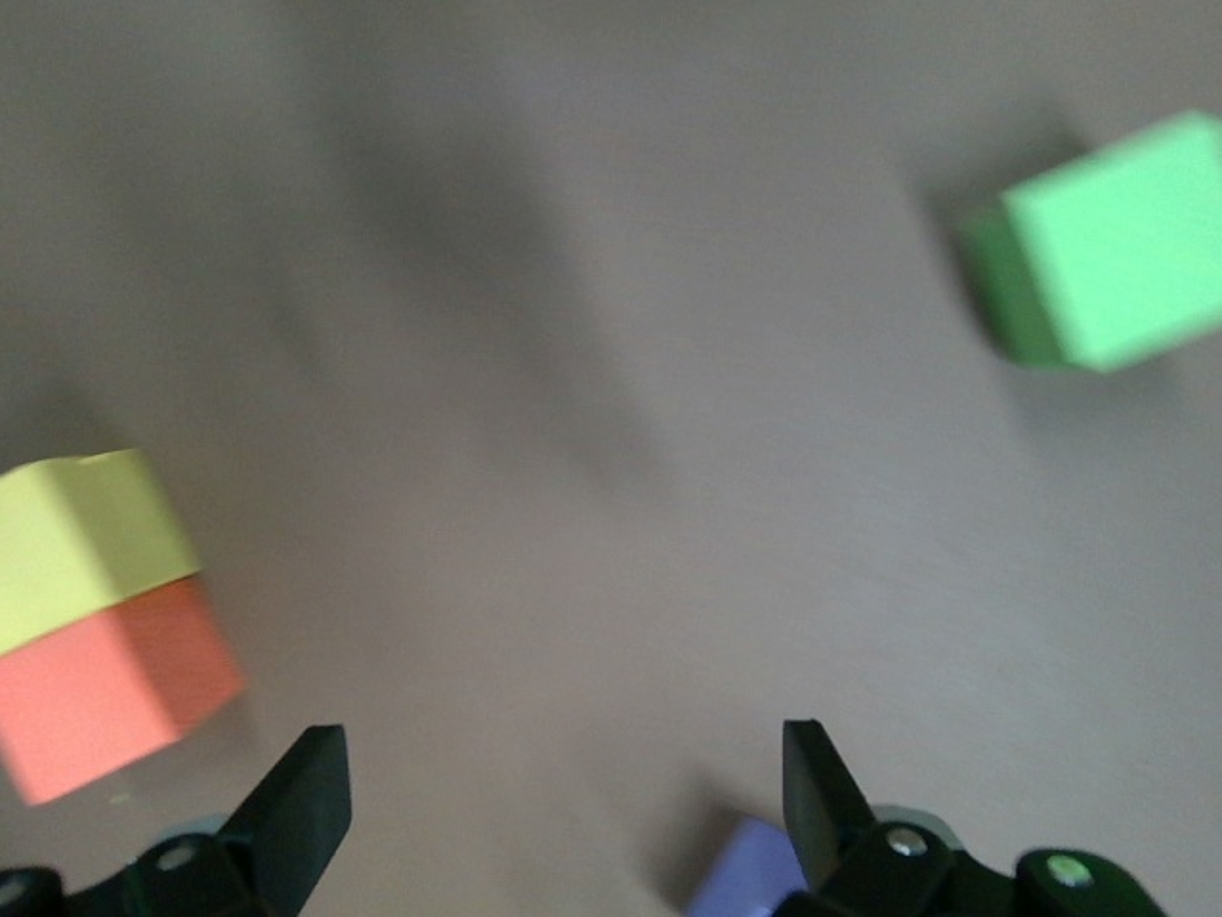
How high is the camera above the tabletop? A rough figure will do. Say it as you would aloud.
thirty-one centimetres
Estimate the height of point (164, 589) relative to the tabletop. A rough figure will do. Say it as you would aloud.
two centimetres
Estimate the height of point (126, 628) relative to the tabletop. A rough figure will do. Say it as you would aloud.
five centimetres
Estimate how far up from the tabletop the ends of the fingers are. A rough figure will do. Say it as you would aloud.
sixteen centimetres
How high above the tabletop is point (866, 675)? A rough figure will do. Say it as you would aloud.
zero centimetres
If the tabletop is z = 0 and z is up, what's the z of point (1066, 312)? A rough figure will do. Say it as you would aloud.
six centimetres
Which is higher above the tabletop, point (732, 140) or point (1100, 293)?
point (1100, 293)
